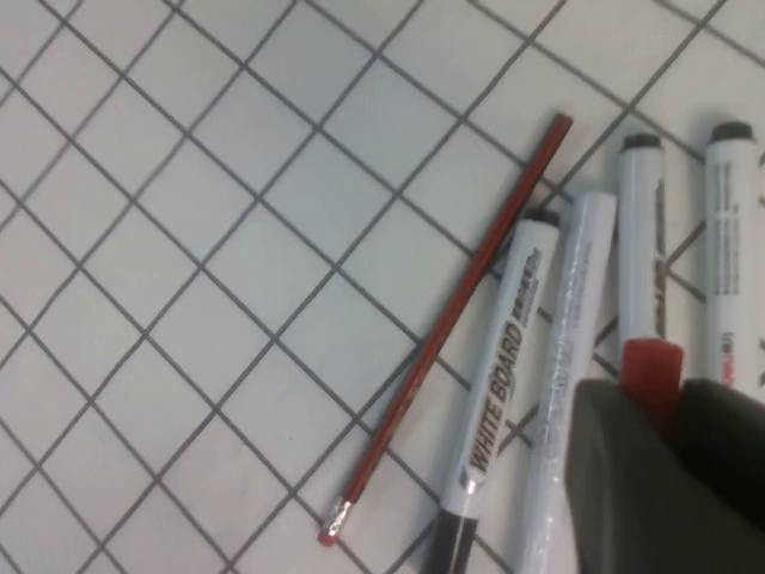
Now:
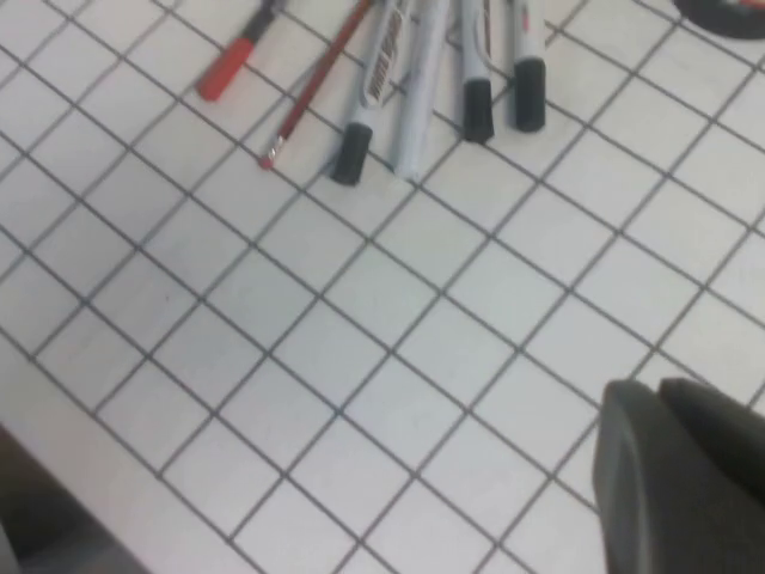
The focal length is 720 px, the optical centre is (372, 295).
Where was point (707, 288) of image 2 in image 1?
out of view
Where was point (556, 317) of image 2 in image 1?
out of view
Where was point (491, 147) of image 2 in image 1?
hidden
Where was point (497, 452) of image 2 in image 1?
out of view
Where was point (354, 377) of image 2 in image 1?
out of view
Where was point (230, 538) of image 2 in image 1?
out of view
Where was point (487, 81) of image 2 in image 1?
hidden
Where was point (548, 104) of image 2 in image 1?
hidden
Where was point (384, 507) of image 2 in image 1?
out of view
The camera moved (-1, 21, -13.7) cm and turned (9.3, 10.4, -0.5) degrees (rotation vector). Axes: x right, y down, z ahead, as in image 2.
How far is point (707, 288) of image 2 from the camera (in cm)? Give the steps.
In image 1: out of view, so can't triangulate
Depth by eye ≈ 35.2 cm
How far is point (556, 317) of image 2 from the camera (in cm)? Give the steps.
In image 1: out of view, so can't triangulate
Depth by eye ≈ 35.7 cm
